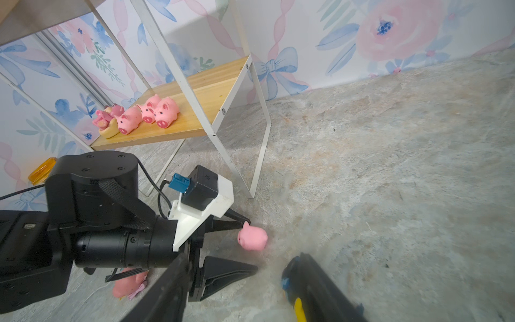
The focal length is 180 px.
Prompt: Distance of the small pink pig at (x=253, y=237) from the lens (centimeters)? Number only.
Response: 25.4

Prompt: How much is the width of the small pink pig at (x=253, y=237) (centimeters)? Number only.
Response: 4.1

